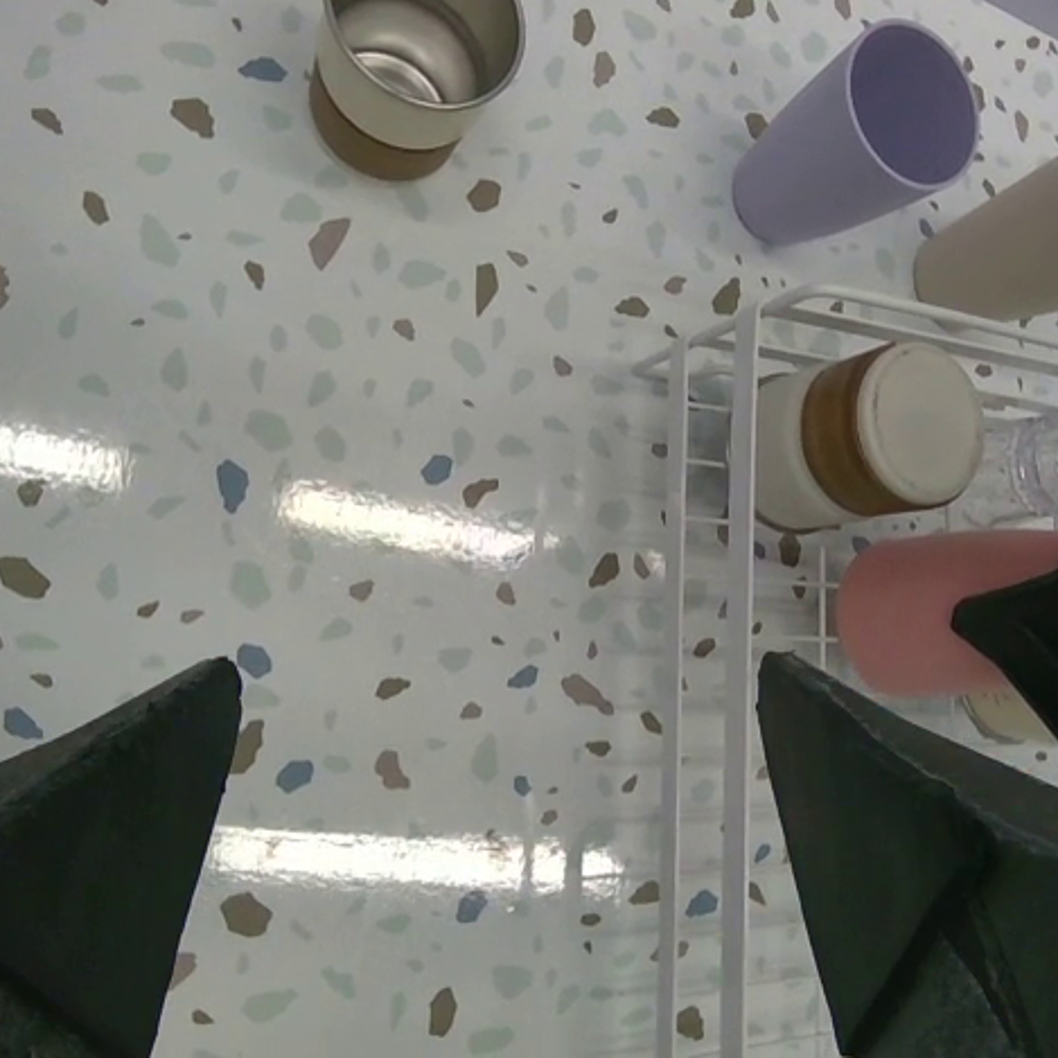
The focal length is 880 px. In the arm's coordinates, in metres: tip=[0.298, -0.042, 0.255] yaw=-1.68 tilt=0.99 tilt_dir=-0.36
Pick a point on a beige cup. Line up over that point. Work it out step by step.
Beige cup: at (1038, 262)
Where the gripper would land: (313, 635)
Gap right in the image ≈ 0.341 m
Gap up in the image ≈ 0.187 m
Image right, in the arm's axes = (cos(yaw), sin(yaw)) = (cos(-1.68), sin(-1.68)) = (-0.109, -0.994)
Image up, in the arm's axes = (-sin(yaw), cos(yaw)) = (0.994, -0.109)
Move = gap right × image right + gap up × image up = 0.341 × (-0.109, -0.994) + 0.187 × (0.994, -0.109) = (0.149, -0.359) m
Goal = tip + move = (0.298, -0.042) + (0.149, -0.359) = (0.447, -0.401) m
Distance to move = √(0.149² + (-0.359)²) = 0.389 m
Lined up before moving (within 0.02 m)? 0.389 ≥ 0.02, so no
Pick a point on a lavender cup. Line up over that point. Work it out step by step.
Lavender cup: at (919, 116)
Where the gripper would land: (313, 635)
Gap right in the image ≈ 0.265 m
Gap up in the image ≈ 0.248 m
Image right, in the arm's axes = (cos(yaw), sin(yaw)) = (cos(-1.68), sin(-1.68)) = (-0.109, -0.994)
Image up, in the arm's axes = (-sin(yaw), cos(yaw)) = (0.994, -0.109)
Move = gap right × image right + gap up × image up = 0.265 × (-0.109, -0.994) + 0.248 × (0.994, -0.109) = (0.218, -0.290) m
Goal = tip + move = (0.298, -0.042) + (0.218, -0.290) = (0.516, -0.332) m
Distance to move = √(0.218² + (-0.290)²) = 0.363 m
Lined up before moving (within 0.02 m)? 0.363 ≥ 0.02, so no
